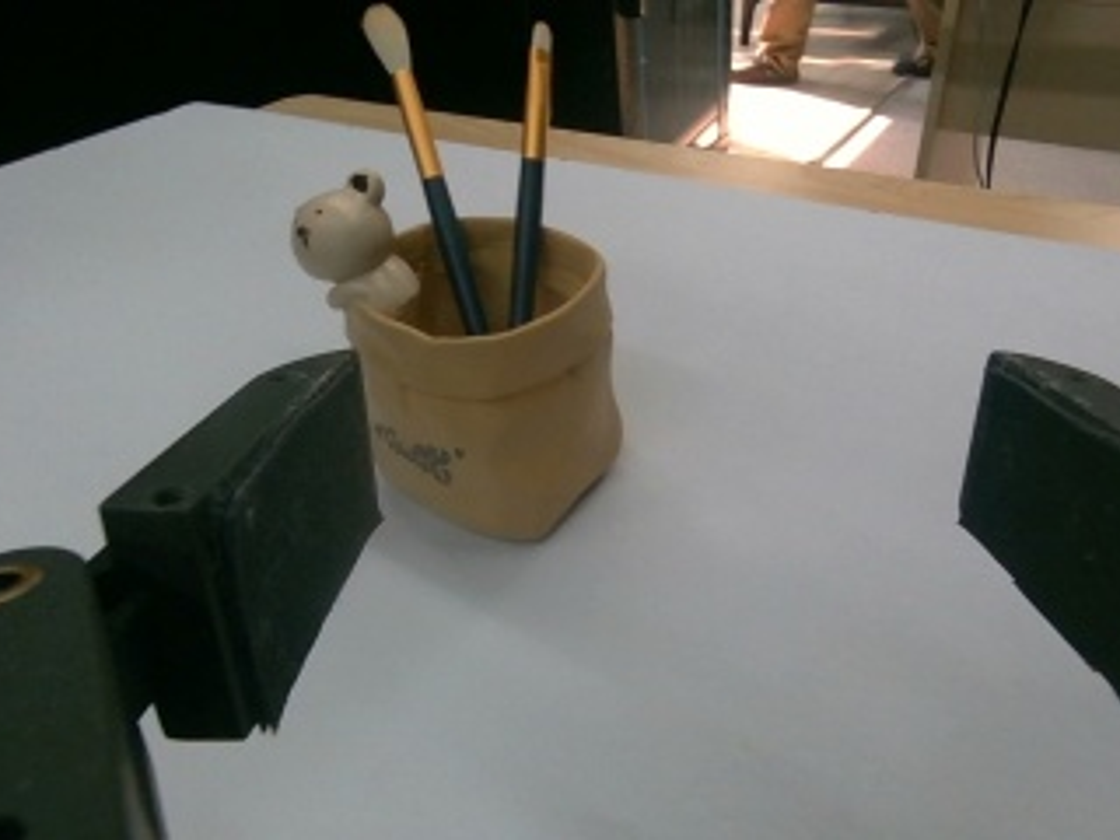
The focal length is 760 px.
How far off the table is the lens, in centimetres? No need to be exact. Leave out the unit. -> 18
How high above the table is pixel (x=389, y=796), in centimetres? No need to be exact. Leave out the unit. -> 0
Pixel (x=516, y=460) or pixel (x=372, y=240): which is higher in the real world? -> pixel (x=372, y=240)
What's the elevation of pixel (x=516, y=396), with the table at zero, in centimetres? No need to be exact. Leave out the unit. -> 6
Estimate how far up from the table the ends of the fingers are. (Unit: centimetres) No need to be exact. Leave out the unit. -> 10
